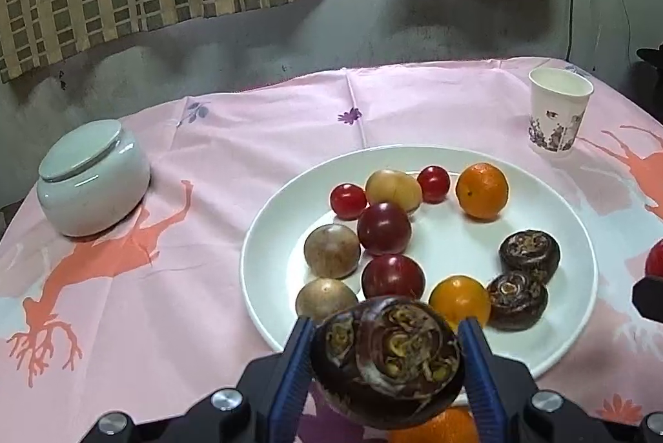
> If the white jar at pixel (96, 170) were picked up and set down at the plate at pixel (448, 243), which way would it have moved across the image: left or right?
right
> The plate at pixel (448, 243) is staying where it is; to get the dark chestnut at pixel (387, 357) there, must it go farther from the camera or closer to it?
farther
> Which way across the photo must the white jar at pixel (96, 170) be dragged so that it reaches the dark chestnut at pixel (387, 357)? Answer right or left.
right
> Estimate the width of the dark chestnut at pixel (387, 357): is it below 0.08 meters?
Yep
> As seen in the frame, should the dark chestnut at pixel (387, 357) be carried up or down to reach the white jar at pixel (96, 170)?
up
